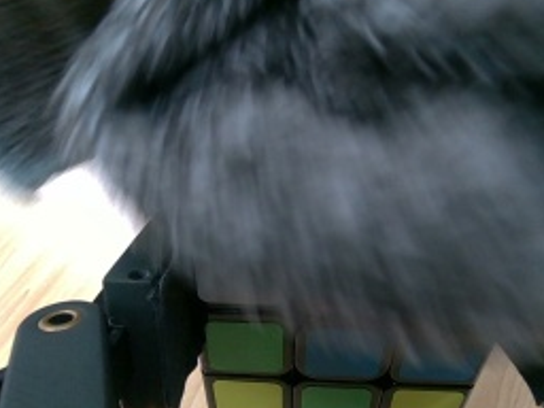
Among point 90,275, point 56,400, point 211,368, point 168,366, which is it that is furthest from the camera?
point 90,275

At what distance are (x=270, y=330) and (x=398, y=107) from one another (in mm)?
51

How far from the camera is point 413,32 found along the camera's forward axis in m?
0.06

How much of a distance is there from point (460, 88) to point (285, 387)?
0.244ft

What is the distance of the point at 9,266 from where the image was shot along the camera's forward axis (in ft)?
1.16

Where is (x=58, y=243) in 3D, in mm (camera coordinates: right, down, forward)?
(-158, 29, 347)

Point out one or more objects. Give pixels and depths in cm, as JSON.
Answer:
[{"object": "puzzle cube", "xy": [336, 377], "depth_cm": 10.0}]

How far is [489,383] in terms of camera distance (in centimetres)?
17.8

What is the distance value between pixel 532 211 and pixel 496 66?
0.02 m

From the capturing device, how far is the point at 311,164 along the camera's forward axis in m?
0.06

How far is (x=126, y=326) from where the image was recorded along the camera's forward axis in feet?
0.25

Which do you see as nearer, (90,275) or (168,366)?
(168,366)

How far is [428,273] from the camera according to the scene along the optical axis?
6.0 centimetres

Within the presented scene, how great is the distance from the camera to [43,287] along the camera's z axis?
322 mm

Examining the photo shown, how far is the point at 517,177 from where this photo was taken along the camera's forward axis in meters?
0.07

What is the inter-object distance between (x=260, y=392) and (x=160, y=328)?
0.132 ft

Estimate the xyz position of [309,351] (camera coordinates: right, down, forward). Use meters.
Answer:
(0.008, 0.031, 0.096)

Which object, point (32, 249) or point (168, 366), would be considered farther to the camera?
point (32, 249)
